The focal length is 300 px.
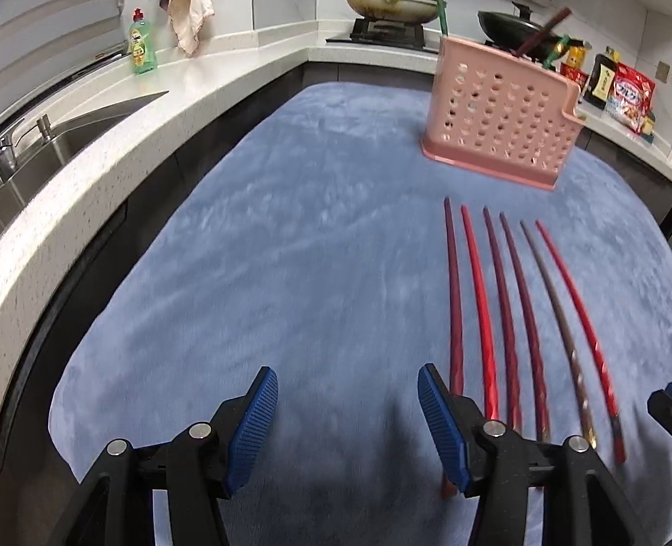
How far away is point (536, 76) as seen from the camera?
0.681 ft

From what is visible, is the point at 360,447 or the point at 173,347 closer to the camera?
the point at 360,447

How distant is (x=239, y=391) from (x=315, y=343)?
0.173 feet

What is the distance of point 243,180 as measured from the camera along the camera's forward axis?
0.281m

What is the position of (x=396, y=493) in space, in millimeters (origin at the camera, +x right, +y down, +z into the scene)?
(30, 110, 121)

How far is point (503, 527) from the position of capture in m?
0.037

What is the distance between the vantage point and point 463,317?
188 mm

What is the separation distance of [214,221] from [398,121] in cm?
29.5

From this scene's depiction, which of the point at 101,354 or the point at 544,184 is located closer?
the point at 101,354

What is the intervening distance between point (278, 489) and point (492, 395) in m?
0.130

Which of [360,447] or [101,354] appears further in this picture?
[101,354]

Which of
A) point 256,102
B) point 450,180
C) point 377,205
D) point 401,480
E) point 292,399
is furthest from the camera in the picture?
point 256,102

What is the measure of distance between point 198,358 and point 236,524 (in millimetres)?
99

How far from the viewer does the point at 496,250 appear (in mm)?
226

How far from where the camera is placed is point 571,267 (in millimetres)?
224

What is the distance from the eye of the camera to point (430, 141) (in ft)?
1.021

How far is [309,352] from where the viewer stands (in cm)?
17.1

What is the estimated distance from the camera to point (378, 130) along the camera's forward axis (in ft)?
1.185

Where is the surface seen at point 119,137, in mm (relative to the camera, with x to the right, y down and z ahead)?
(-248, -159, 257)

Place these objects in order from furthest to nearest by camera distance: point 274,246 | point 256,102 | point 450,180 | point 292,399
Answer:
point 256,102
point 450,180
point 274,246
point 292,399

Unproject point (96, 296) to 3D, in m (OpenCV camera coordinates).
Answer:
(-0.223, 0.018, 0.216)

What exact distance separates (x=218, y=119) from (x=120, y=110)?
0.707 ft

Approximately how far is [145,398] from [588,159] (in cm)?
74.4
